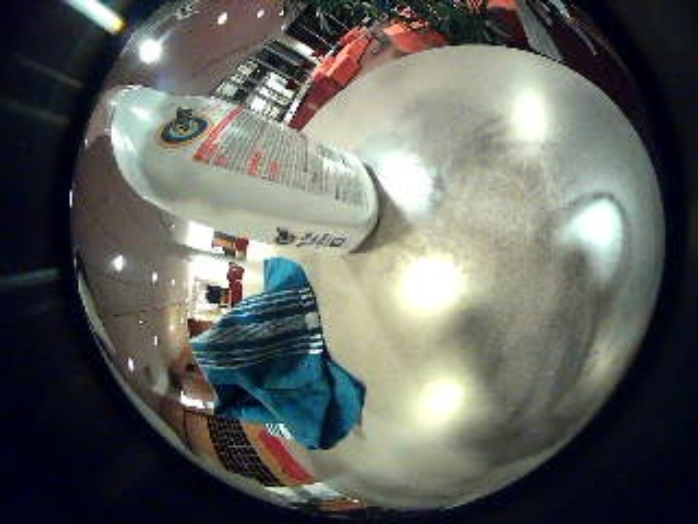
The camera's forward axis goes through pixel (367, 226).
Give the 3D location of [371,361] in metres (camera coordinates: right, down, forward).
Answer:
(0.000, 0.103, 0.093)

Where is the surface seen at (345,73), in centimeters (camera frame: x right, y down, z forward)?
(-50.3, -276.9, 249.5)

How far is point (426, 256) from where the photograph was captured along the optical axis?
9.2 centimetres

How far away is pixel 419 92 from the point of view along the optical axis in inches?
5.15

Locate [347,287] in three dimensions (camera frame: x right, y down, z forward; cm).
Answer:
(-2.0, 5.8, 12.9)

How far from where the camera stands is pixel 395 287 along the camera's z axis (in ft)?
0.327

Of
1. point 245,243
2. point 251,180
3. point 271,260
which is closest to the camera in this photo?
point 251,180

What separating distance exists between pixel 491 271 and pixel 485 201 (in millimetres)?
36

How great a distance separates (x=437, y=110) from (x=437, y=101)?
0.036 feet

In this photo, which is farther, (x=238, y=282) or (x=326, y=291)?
(x=238, y=282)

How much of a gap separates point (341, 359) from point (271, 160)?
0.157m

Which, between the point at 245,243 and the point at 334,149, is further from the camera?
the point at 245,243

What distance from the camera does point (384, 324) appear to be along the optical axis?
3.80 inches

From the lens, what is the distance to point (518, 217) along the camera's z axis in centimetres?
6.3

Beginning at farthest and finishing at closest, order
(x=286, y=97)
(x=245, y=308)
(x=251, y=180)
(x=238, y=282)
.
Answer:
(x=286, y=97), (x=238, y=282), (x=245, y=308), (x=251, y=180)

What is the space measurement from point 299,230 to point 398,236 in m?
0.062

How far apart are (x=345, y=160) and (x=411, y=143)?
2.11 inches

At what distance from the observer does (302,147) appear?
9.2cm

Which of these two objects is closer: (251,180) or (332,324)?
(251,180)

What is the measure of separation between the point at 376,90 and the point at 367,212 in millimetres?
186

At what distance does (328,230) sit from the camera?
95 mm

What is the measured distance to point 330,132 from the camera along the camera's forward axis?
9.79 inches

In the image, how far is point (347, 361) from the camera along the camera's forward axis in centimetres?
10.6
